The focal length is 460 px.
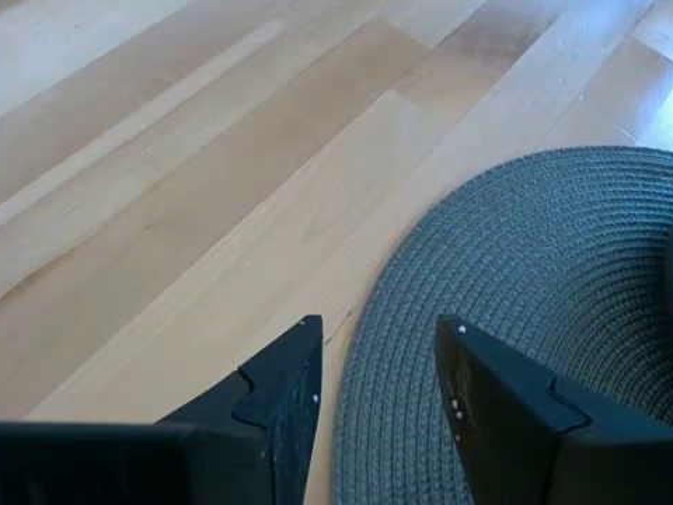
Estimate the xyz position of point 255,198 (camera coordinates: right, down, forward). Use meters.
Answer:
(-0.044, -0.029, 0.245)

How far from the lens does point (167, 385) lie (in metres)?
0.197

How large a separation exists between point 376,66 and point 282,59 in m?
0.063

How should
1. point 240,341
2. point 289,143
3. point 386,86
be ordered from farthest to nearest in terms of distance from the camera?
point 386,86, point 289,143, point 240,341

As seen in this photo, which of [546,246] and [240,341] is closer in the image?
[240,341]

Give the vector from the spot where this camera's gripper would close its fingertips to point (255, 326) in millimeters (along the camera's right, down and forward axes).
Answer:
(-46, 15, 105)

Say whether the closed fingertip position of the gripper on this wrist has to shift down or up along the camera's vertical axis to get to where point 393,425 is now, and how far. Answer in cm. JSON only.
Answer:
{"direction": "down", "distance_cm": 5.7}

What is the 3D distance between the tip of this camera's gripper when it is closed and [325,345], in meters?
0.109

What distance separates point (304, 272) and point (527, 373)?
162 millimetres

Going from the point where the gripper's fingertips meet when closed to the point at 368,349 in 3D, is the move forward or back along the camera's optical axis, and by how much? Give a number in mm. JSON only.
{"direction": "forward", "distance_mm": 106}

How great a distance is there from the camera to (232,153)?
0.255 metres

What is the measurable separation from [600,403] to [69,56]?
0.317 meters

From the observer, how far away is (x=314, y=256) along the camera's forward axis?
0.771 feet

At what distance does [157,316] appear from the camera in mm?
209

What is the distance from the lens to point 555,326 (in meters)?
0.235

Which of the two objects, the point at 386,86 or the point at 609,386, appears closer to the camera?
the point at 609,386

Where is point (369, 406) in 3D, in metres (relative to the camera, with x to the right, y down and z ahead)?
(0.015, 0.069, 0.204)

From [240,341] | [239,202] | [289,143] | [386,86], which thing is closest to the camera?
[240,341]

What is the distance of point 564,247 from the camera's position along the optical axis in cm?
25.8

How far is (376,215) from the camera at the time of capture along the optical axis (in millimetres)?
252

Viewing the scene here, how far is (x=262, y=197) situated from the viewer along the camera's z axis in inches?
9.67

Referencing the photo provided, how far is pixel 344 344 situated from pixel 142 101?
0.596ft

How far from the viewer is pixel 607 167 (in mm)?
290

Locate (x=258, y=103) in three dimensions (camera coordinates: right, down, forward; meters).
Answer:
(-0.047, -0.090, 0.274)

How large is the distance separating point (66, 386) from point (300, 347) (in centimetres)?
15.7

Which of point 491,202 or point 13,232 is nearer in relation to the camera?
point 13,232

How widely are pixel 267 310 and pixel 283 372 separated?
148 mm
